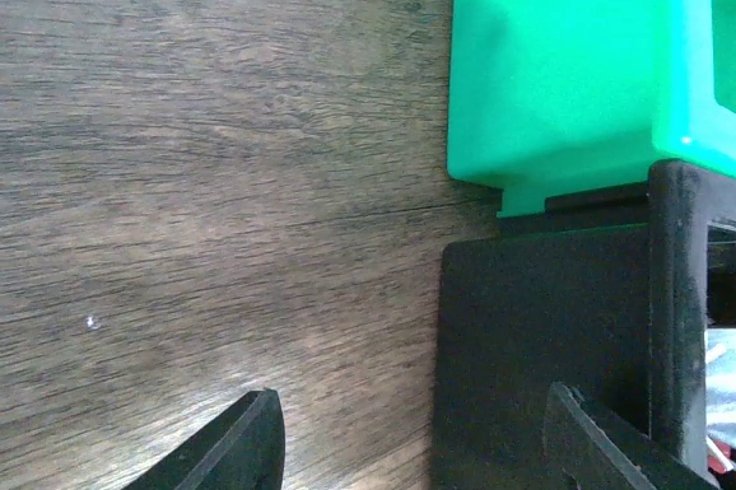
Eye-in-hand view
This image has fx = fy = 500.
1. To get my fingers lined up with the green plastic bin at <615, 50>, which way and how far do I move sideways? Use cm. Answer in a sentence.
The lateral offset of the green plastic bin at <615, 50> from the gripper fingertips is 4 centimetres right.
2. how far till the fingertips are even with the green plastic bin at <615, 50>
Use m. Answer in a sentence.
Along where the gripper points, the separation between its tips and the green plastic bin at <615, 50> is 0.04 metres.
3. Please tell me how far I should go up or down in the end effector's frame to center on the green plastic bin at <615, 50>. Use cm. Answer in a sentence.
The up/down offset of the green plastic bin at <615, 50> from the tool axis, in the gripper frame, is 6 centimetres up.
